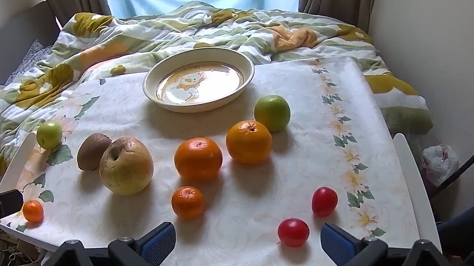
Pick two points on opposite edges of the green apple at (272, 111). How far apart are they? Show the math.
Real size ≈ 5.2 cm
Endpoints: (258, 100), (287, 123)
Size in the image = sqrt((287 - 258)^2 + (123 - 100)^2) = 37 px
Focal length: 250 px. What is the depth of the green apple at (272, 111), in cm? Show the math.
Distance = focal length * real size / size in the image = 250 * 5.2 / 37 = 35.1 cm
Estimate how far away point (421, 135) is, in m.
0.554
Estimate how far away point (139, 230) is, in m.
0.262
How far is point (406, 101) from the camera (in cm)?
53.9
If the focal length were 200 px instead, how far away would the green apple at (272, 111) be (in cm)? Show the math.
Distance = focal length * real size / size in the image = 200 * 5.2 / 37 = 28.1 cm
